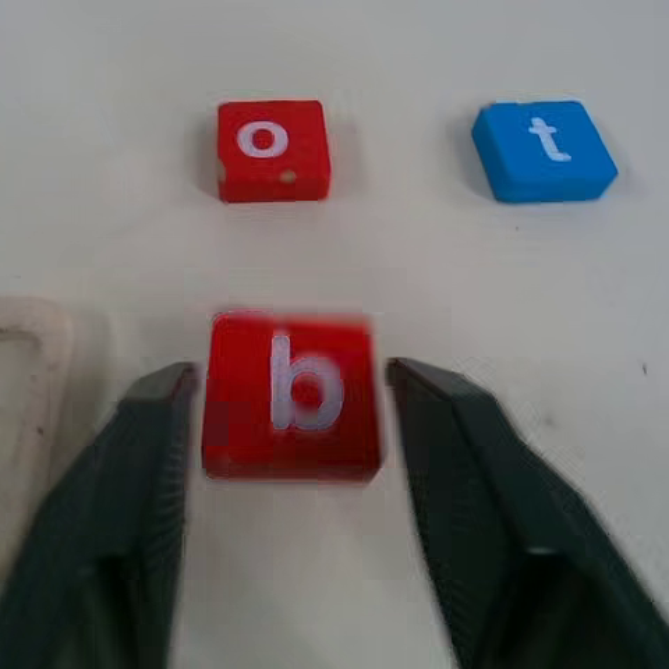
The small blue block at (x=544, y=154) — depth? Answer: Approximately 0.155 m
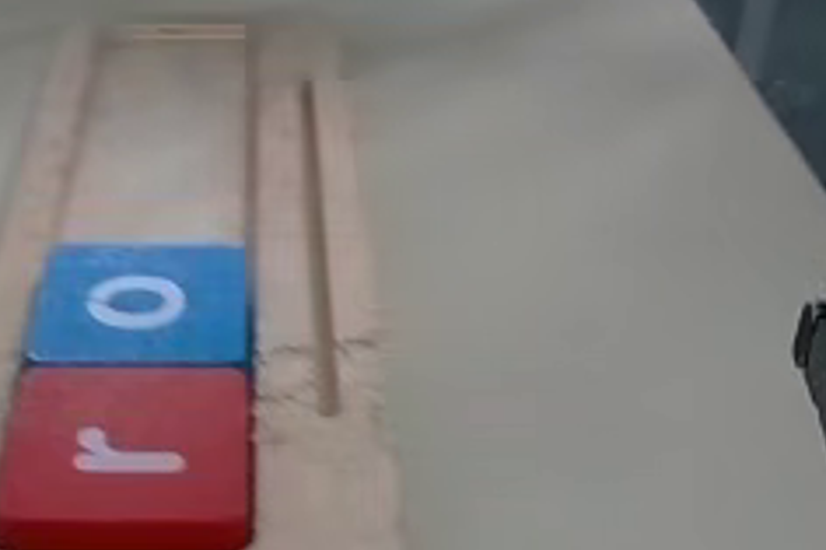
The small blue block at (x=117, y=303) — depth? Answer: Approximately 0.191 m
